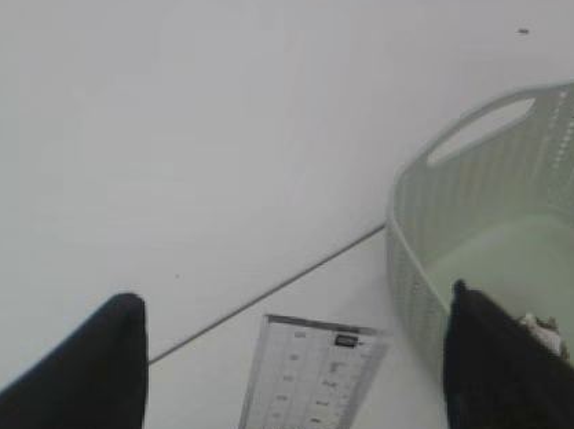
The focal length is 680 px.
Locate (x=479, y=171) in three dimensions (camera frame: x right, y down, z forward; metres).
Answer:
(0.097, -0.022, 0.342)

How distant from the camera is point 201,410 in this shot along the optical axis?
33.3 cm

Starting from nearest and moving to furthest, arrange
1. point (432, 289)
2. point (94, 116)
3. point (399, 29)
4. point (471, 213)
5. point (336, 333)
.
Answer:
point (336, 333) < point (432, 289) < point (471, 213) < point (94, 116) < point (399, 29)

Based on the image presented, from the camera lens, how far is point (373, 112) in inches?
17.14

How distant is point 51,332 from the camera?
1.161ft

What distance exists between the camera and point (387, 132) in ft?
1.40

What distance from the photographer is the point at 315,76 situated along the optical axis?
45.1 cm

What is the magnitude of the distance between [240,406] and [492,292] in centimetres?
14.4

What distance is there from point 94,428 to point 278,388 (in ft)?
0.31

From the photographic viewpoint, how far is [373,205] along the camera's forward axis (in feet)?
1.30

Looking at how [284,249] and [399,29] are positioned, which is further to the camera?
[399,29]

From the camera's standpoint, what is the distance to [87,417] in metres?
0.09

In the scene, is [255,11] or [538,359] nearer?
[538,359]

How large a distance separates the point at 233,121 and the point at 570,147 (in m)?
0.20

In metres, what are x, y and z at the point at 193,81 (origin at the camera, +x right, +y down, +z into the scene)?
(-0.063, -0.089, 0.447)

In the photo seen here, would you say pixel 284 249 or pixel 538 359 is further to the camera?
pixel 284 249

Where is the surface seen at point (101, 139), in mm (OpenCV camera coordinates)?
(-116, -47, 420)

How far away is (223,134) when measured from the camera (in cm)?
42.3

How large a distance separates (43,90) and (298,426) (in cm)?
32.1

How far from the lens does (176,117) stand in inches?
16.93

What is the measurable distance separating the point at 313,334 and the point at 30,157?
31.0 cm

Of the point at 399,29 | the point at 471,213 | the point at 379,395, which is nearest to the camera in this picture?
the point at 379,395

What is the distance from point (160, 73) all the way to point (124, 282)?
6.09 inches
